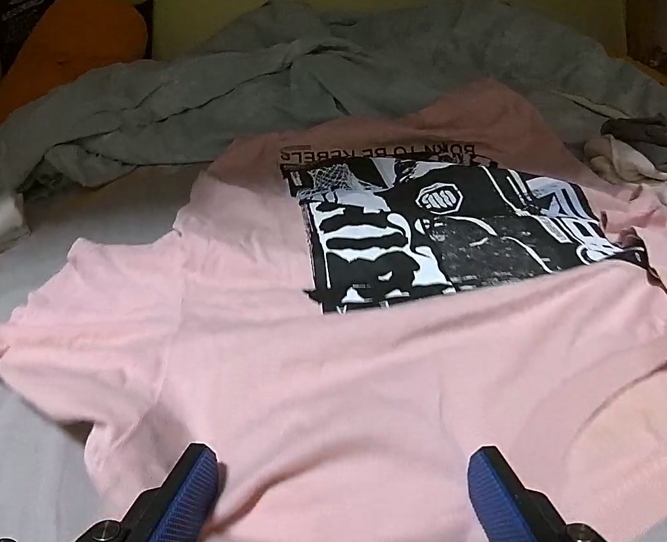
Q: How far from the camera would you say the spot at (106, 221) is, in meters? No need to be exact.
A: roughly 0.36 m
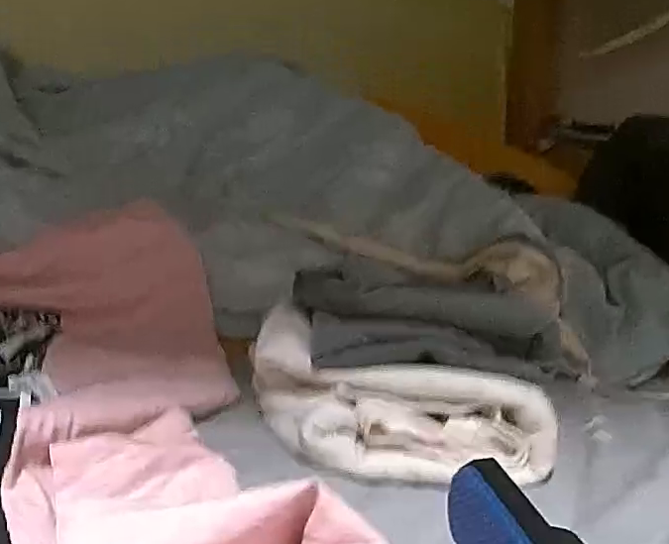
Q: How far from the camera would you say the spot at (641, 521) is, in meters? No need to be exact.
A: roughly 0.28 m
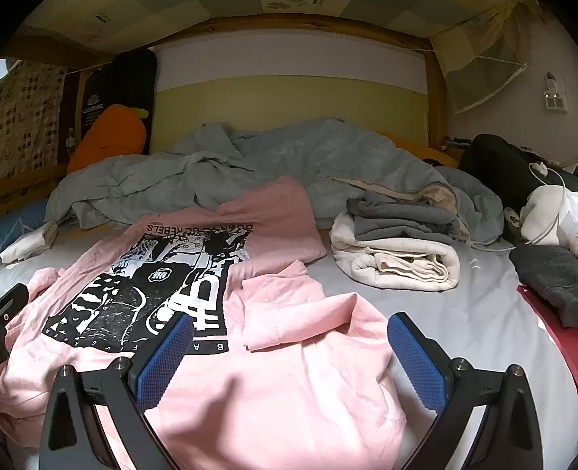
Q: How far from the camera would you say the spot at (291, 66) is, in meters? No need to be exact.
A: roughly 0.92 m
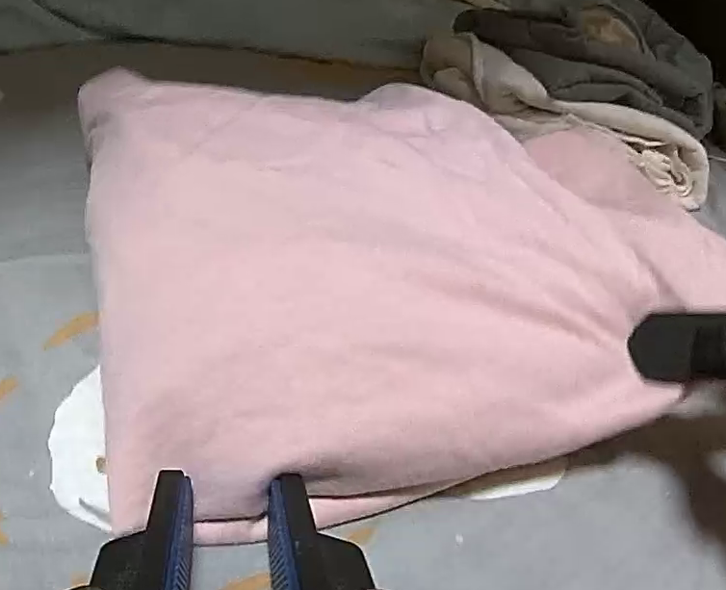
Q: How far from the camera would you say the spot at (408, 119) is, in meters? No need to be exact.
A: roughly 0.20 m
